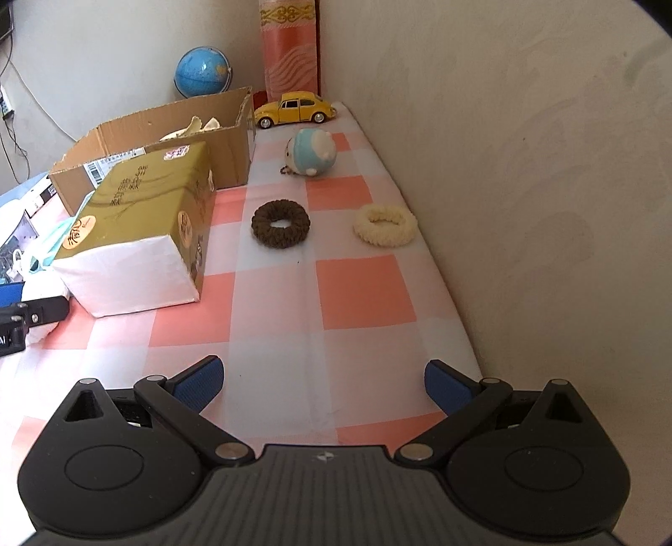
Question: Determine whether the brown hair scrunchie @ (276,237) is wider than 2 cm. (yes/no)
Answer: yes

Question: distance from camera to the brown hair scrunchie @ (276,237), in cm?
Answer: 21.5 cm

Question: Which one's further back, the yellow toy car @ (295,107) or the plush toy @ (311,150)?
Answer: the yellow toy car

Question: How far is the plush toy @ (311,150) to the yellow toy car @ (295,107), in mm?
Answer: 175 mm

